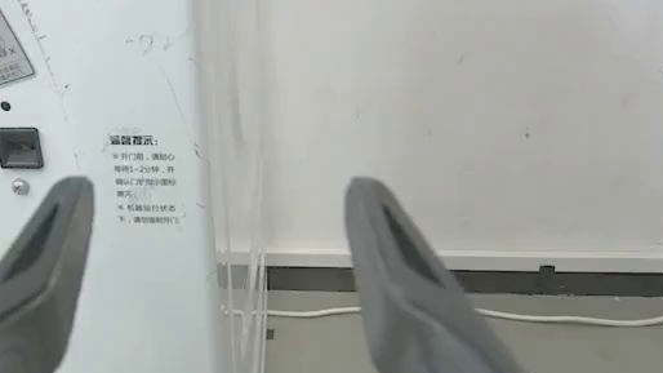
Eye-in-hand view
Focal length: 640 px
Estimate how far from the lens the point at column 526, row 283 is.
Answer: 96 cm.
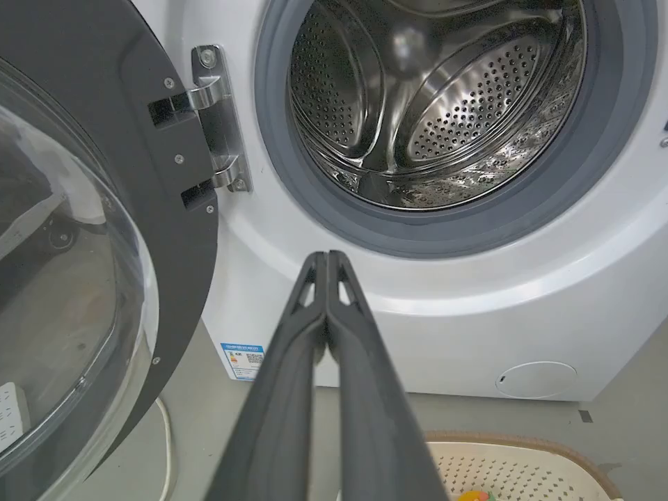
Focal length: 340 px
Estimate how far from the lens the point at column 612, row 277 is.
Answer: 37 cm.
